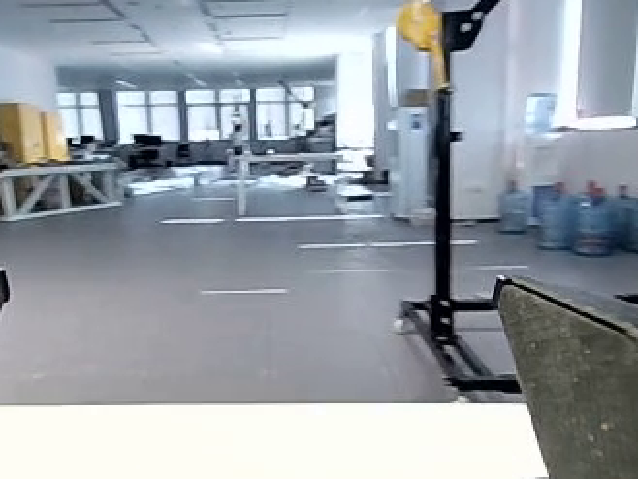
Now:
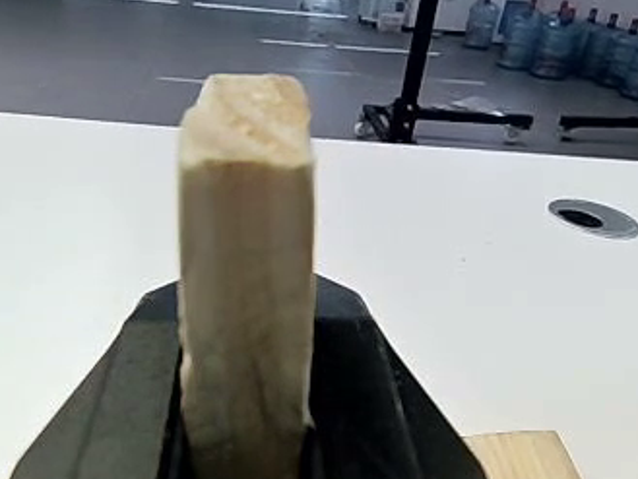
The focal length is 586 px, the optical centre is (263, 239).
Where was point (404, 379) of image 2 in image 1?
out of view
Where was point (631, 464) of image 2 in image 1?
out of view
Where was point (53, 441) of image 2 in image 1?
out of view
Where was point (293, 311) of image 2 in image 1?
moved
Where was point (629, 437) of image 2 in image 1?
out of view
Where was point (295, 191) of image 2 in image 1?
out of view
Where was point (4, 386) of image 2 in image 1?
out of view
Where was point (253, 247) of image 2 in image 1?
out of view
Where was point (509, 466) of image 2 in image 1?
out of view
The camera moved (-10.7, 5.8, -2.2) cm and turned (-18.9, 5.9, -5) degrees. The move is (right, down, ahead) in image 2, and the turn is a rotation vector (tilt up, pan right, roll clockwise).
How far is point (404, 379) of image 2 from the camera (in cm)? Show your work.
In image 1: out of view, so can't triangulate
Depth ≈ 6.8 cm
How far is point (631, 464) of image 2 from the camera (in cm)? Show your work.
In image 1: out of view, so can't triangulate
Depth ≈ 21.8 cm
